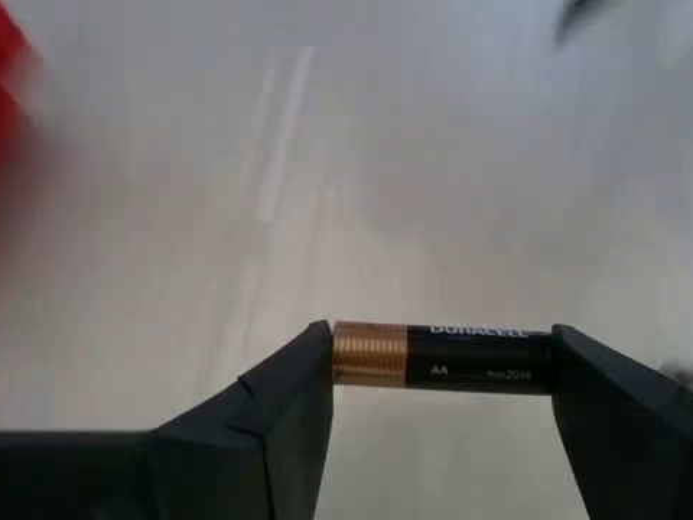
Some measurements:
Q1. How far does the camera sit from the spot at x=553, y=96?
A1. Approximately 20.5 centimetres.

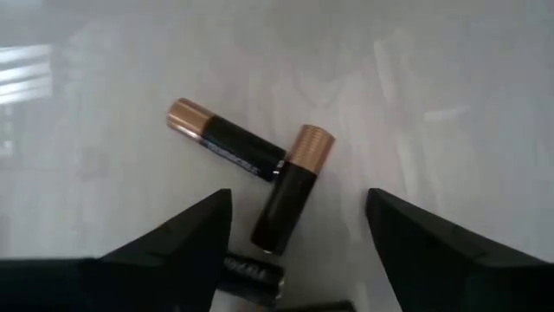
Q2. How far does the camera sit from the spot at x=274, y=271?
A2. Approximately 10.2 centimetres.

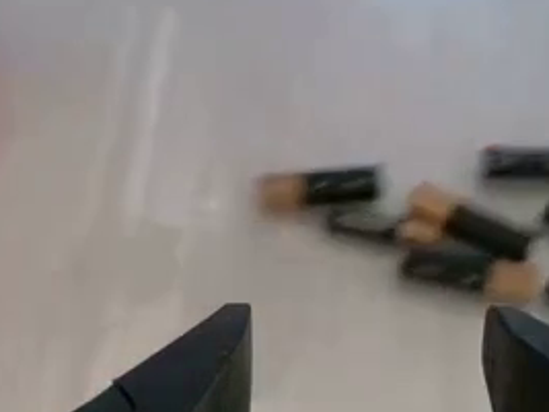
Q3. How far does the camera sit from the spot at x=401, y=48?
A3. Approximately 31.6 centimetres.

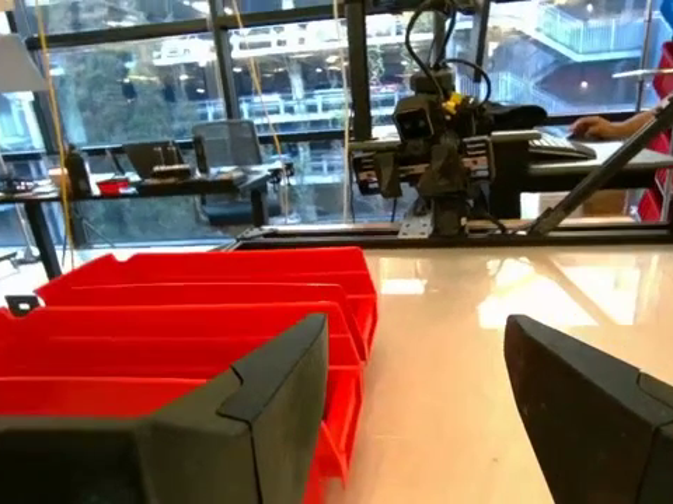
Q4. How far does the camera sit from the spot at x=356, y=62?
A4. Approximately 101.9 centimetres.

